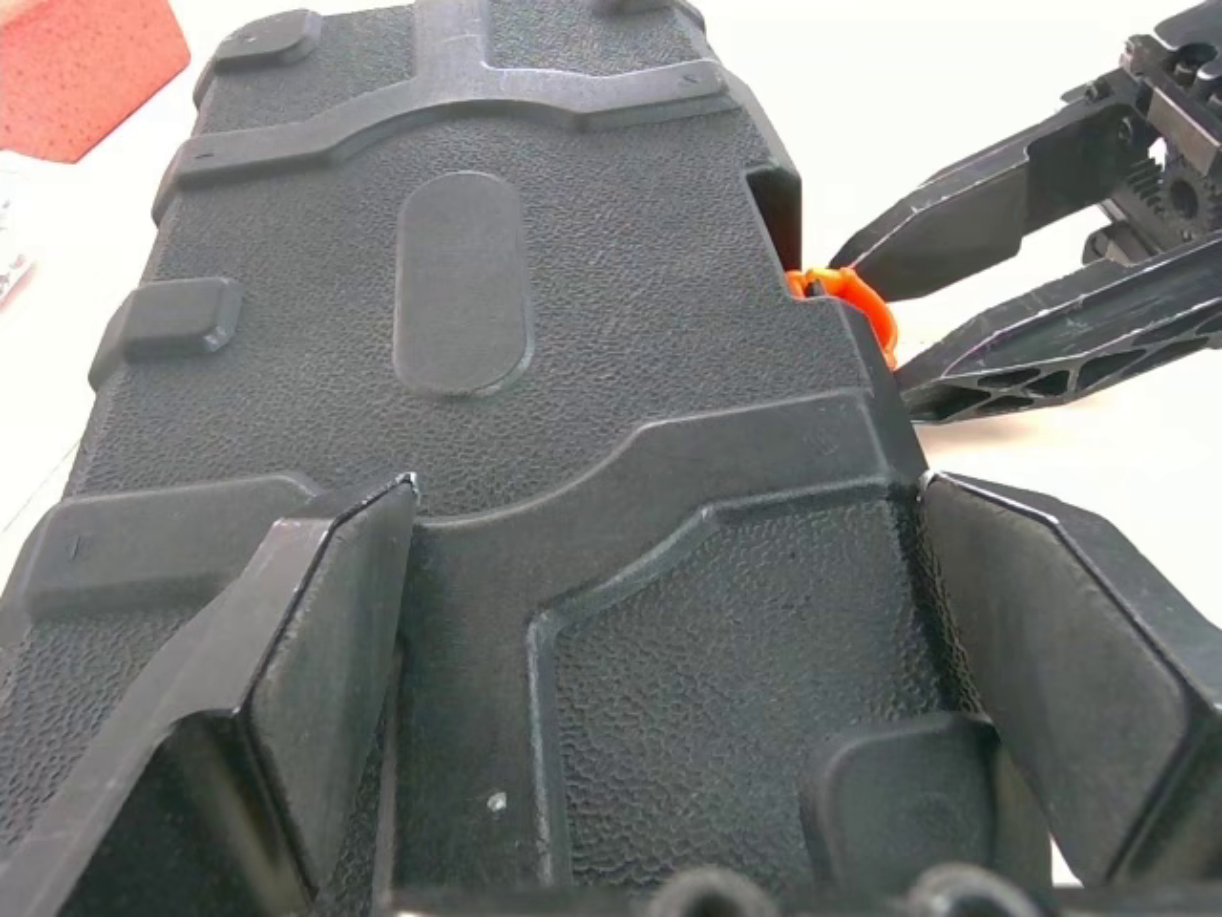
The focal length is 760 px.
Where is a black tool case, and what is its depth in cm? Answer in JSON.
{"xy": [478, 239], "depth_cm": 14.2}
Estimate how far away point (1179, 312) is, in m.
0.130
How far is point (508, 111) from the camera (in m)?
0.163
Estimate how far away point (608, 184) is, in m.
0.148
